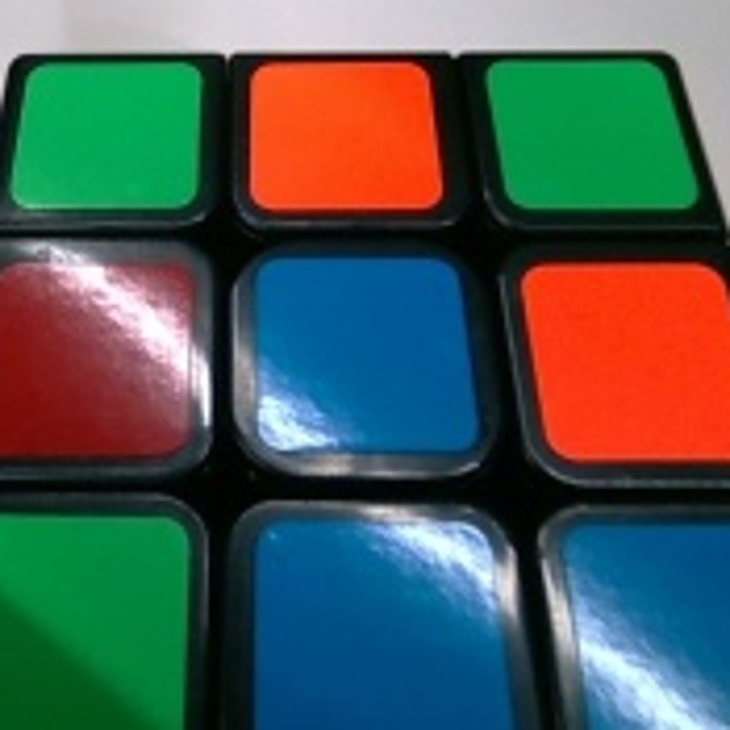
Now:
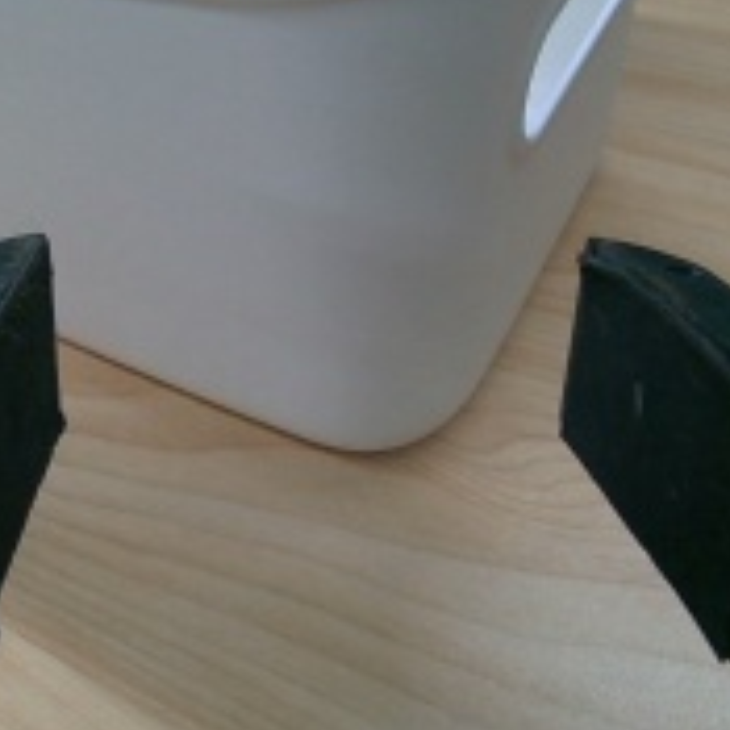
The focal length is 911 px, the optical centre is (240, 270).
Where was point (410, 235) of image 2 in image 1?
out of view
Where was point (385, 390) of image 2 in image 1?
out of view
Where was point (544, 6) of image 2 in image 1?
out of view
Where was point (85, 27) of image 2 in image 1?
out of view
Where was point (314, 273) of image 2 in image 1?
out of view
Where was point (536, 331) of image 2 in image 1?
out of view
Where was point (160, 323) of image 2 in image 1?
out of view
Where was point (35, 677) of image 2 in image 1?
out of view
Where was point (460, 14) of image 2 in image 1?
out of view
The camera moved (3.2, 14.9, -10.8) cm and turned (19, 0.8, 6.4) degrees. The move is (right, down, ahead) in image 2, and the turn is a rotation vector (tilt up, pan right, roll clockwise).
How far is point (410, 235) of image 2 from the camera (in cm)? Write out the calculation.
In image 1: out of view, so can't triangulate
Depth ≈ 17.8 cm
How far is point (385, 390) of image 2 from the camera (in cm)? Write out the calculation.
In image 1: out of view, so can't triangulate
Depth ≈ 21.6 cm
